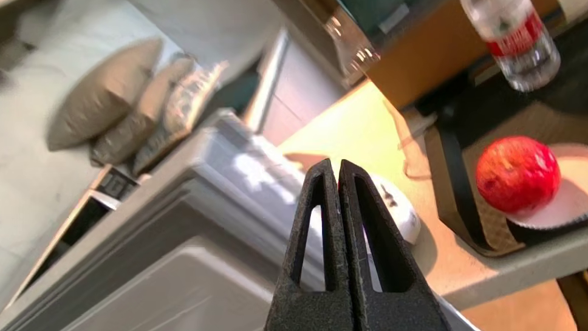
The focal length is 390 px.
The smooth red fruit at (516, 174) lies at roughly 0.353 metres from the camera.
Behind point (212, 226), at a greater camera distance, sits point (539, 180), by 0.111 metres.
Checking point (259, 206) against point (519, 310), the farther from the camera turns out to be point (519, 310).
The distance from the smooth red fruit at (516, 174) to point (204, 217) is 0.285 metres.
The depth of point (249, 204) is 0.242 metres.
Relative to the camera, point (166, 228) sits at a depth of 0.243 metres.
